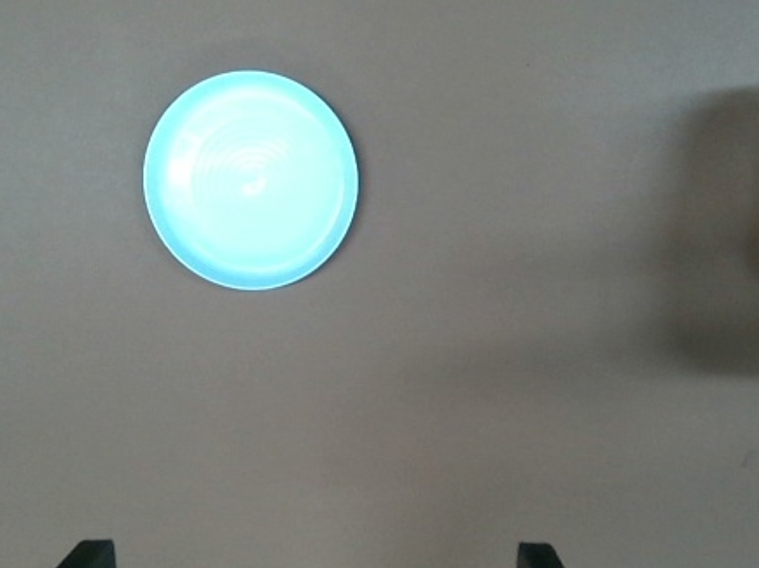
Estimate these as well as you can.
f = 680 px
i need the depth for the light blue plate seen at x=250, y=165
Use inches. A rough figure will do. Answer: Looks like 23 inches.
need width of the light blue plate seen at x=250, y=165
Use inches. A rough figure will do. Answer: It's about 7 inches across.
